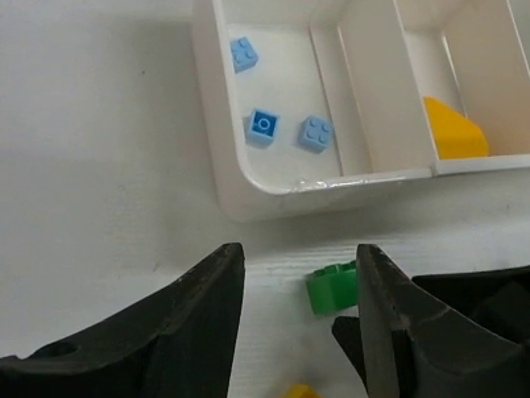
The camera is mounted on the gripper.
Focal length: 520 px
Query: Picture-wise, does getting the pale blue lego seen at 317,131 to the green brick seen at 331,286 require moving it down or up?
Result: Down
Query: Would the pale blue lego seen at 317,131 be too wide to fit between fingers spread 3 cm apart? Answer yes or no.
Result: No
